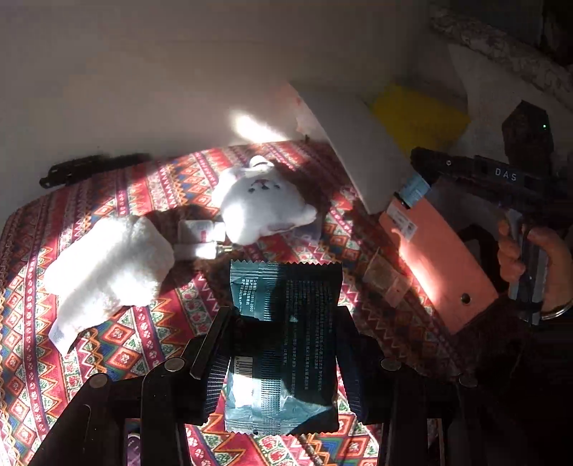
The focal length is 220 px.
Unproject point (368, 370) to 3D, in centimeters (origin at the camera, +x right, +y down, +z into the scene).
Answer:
(2.9, 4.8, 6.8)

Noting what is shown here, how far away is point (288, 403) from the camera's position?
84 millimetres

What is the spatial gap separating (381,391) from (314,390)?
0.123 ft

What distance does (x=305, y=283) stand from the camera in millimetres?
111

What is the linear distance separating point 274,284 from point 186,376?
0.062 meters

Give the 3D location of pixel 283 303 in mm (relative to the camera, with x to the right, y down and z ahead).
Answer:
(-1, 32, 106)

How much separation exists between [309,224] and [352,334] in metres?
0.359

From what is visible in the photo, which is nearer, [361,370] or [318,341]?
[361,370]

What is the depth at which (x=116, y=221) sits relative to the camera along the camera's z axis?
0.240 m

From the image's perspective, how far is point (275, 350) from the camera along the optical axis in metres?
0.095

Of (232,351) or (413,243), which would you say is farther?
(413,243)

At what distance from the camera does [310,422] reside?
8.0cm

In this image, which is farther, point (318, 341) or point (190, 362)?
point (318, 341)

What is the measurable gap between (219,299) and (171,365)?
0.255 m

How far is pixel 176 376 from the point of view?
60 mm

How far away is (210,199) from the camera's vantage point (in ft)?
1.424

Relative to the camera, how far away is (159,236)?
0.273m

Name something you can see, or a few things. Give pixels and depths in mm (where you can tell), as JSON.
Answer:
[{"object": "patterned cloth", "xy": [108, 359]}, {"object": "dark sachet", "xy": [287, 323], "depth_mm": 101}]
